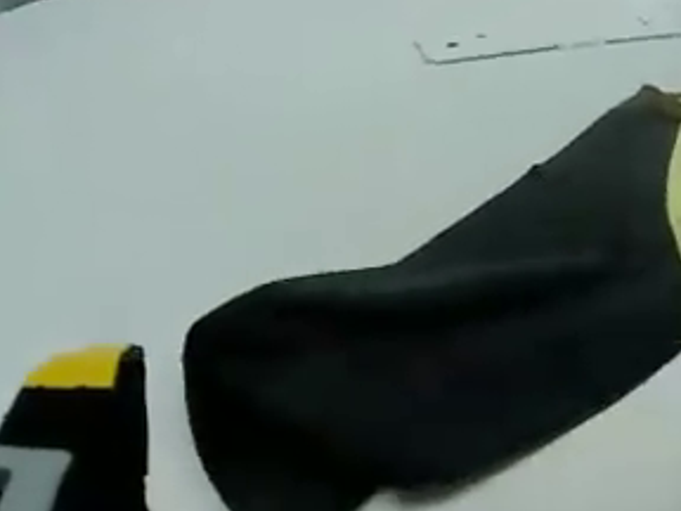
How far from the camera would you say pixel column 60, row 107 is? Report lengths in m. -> 0.47 m.
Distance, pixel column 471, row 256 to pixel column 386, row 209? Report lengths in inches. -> 3 in.
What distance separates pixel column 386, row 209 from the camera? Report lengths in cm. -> 30 cm.
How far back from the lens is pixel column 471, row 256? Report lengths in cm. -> 25 cm.
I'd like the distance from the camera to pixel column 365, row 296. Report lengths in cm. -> 22 cm.
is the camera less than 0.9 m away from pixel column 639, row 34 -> Yes.
